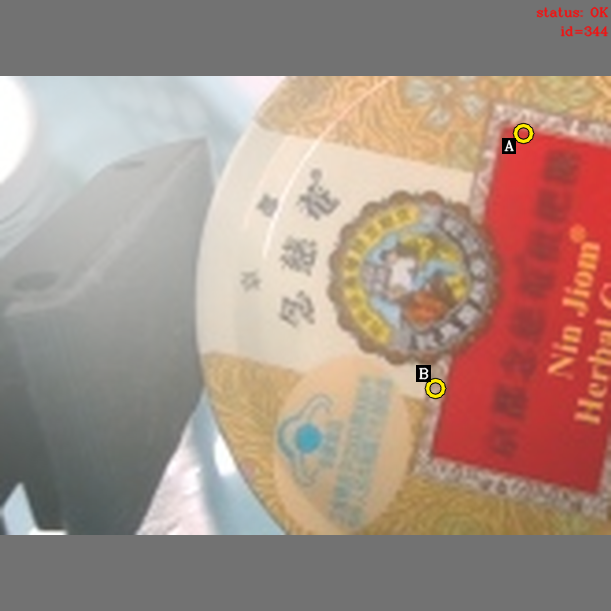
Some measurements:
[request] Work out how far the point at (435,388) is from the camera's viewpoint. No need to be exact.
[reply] 0.08 m
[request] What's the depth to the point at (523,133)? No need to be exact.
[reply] 0.08 m
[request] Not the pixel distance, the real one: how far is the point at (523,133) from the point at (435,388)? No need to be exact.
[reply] 0.03 m
